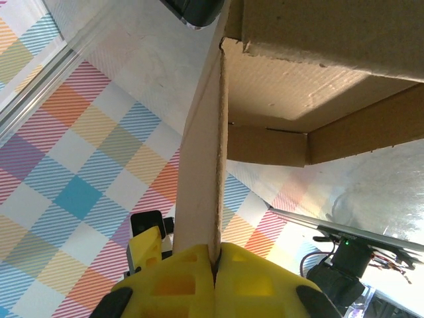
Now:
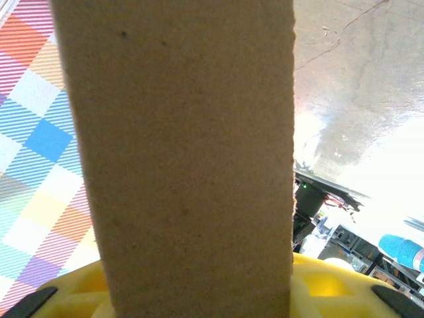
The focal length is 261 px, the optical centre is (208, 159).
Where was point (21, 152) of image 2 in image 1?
[50, 208]
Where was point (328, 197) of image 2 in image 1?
[376, 254]
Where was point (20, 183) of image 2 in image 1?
[43, 242]
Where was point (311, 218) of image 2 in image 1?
[358, 278]
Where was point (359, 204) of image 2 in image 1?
[415, 260]
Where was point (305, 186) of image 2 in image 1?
[347, 243]
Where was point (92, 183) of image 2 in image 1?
moved
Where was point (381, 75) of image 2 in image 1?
out of view
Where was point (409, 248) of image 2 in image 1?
out of view
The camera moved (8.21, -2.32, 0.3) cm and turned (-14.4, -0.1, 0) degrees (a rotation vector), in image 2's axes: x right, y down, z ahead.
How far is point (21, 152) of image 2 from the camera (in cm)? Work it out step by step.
Match in image 1: (50, 208)
Lens distortion: small
Without the rotation = (50, 208) rotated by (14.4, 0.1, 0) degrees = (53, 142)
Parallax in x = 53 - 21 = 32 px
Pixels from centre = 53 - 208 = -155 px
Depth = (focal length × move right - pixels from centre × move ahead) / parallax = (261 × 8.21 - (-155) × 0.3) / 32 = (2142.81 - (-46.5)) / 32 = 2189.31 / 32 = 68.4 cm
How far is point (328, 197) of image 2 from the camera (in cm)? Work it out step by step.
Match in image 1: (376, 254)
Lens distortion: small
Without the rotation = (376, 254) rotated by (14.4, 0.1, 0) degrees = (367, 185)
Parallax in x = 367 - 328 = 39 px
Pixels from centre = 367 - 208 = 159 px
Depth = (focal length × move right - pixels from centre × move ahead) / parallax = (261 × 8.21 - 159 × 0.3) / 39 = (2142.81 - 47.7) / 39 = 2095.11 / 39 = 53.7 cm
